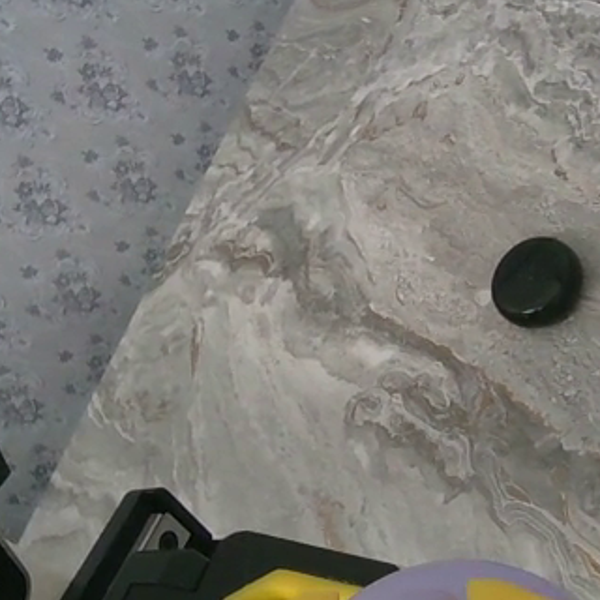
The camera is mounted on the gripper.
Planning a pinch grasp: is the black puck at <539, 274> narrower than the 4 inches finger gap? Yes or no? yes
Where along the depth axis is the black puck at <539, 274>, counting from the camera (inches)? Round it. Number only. 15
